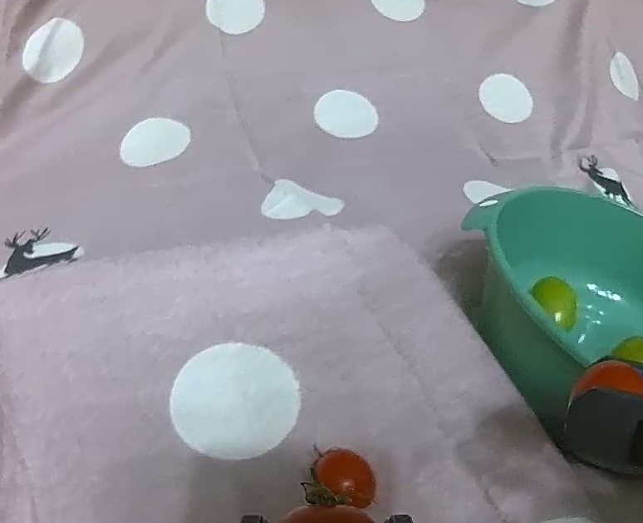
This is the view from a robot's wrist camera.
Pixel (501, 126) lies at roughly 564 mm from the camera.
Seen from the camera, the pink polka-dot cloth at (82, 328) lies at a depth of 262 mm.
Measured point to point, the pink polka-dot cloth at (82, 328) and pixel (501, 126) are 494 mm apart.
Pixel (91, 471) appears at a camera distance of 206 mm.
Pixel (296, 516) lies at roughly 102 mm from the camera.
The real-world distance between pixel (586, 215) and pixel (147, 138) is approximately 388 mm.
